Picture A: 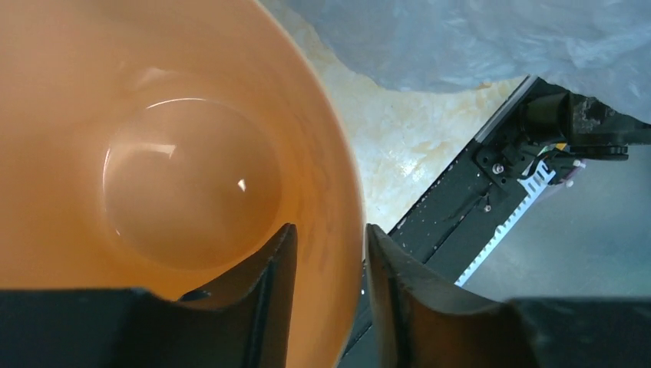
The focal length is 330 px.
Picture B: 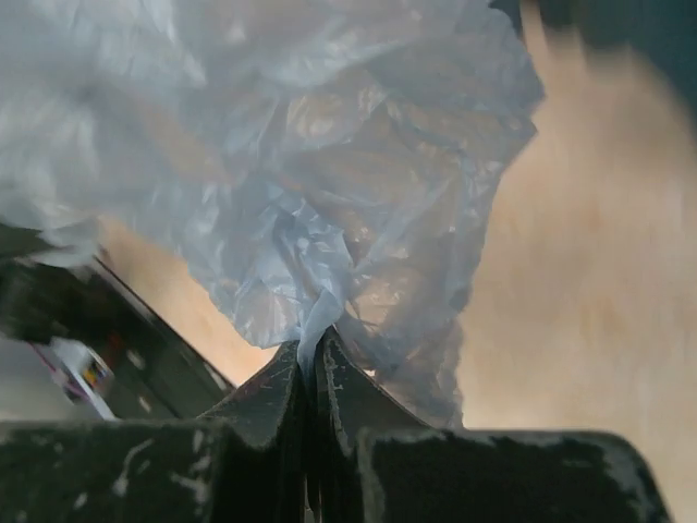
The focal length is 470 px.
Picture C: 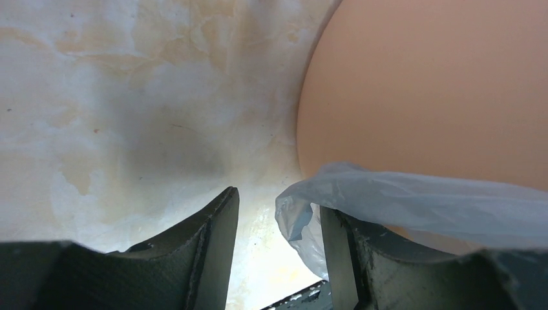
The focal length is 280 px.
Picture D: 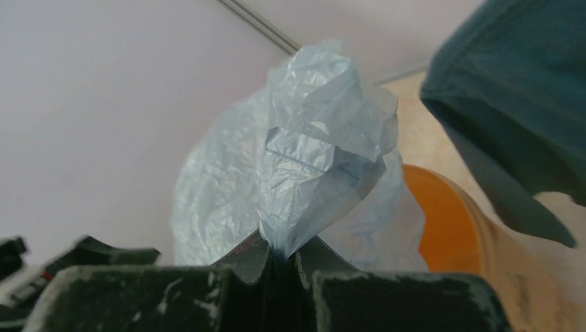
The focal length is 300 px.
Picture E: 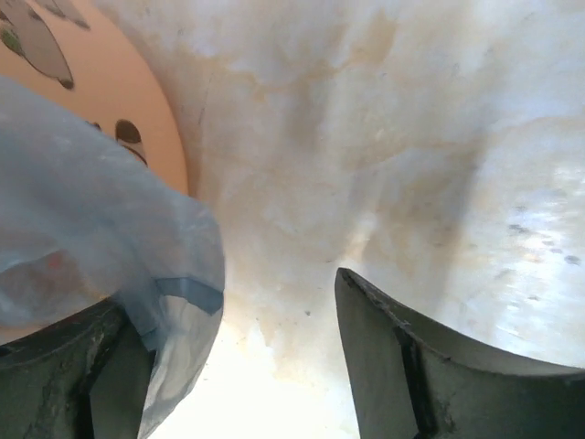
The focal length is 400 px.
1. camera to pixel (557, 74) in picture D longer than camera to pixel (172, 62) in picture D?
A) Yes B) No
B) No
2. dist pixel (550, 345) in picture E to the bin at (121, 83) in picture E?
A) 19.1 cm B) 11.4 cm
A) 19.1 cm
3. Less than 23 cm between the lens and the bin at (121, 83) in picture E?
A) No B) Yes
B) Yes
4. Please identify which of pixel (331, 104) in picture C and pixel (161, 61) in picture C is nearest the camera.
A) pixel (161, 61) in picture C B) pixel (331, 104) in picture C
A) pixel (161, 61) in picture C
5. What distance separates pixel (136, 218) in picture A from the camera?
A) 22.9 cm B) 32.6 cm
A) 22.9 cm
